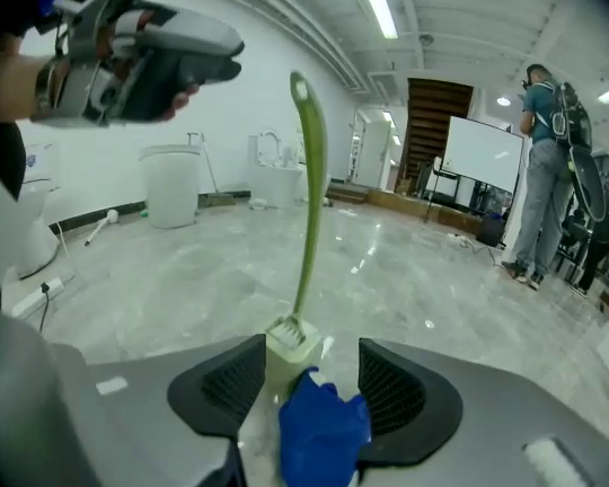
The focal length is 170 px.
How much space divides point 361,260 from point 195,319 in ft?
2.09

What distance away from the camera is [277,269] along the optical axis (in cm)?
58.8

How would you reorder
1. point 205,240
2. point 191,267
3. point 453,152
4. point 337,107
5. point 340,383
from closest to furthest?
point 340,383 → point 191,267 → point 205,240 → point 453,152 → point 337,107

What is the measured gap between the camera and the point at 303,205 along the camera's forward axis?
1911 mm

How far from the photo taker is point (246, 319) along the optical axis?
0.36 meters

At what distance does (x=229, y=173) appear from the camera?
185.7 centimetres

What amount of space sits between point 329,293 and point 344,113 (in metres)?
4.23

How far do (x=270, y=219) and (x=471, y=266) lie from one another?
4.570ft

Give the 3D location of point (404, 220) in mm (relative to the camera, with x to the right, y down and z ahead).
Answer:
(1221, -299, 1909)

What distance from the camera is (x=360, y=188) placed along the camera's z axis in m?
3.14

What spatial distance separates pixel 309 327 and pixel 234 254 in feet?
1.72

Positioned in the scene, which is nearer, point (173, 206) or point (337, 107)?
point (173, 206)

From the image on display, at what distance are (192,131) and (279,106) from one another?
1270 millimetres

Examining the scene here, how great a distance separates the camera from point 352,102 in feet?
11.03

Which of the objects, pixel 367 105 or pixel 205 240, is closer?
pixel 205 240

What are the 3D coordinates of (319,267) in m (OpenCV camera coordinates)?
(0.057, 0.090, 0.629)

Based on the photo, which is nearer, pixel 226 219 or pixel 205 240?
pixel 205 240

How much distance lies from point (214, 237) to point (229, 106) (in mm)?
1685

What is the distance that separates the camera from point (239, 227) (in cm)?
99.2

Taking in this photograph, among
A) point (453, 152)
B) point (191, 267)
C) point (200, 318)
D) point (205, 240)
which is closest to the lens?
point (200, 318)

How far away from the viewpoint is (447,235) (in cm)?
154.4

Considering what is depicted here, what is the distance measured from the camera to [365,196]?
294.1 centimetres

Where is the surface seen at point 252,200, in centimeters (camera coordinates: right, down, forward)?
(-46.7, -38.9, 148.2)
